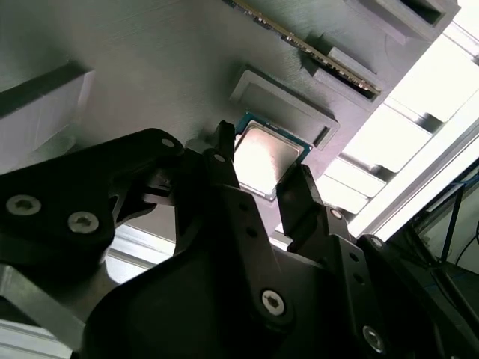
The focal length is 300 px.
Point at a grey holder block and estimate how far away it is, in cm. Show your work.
Pixel: (266, 97)
Opposite edges: (238, 82), (333, 135)
Size in the image = √((333 − 238)² + (135 − 82)²) = 109 px
Actual size ≈ 5.7 cm
Distance = focal length × actual size / size in the image = 300 × 5.7 / 109 = 15.7 cm
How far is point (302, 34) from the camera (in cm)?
14.2
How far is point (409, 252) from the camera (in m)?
1.124
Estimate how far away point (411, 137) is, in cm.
17.9
